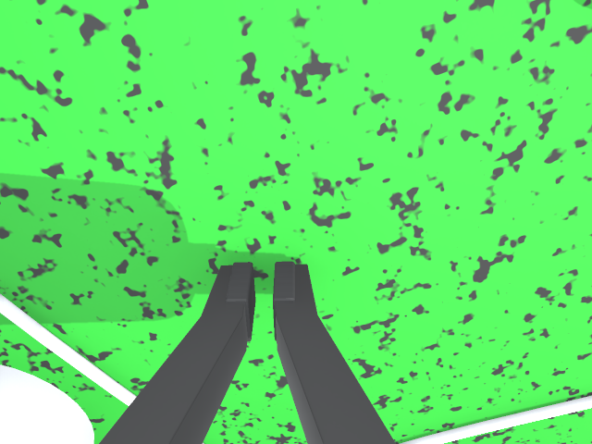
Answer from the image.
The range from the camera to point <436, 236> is 13.2cm.
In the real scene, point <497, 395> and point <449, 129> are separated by 12.5cm, point to point.
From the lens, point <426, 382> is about 16.9cm away.
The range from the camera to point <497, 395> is 17.5cm.
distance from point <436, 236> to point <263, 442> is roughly 12.7cm
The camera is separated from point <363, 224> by 12.9cm.
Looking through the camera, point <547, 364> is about 16.6cm away.
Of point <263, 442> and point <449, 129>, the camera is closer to point <449, 129>.
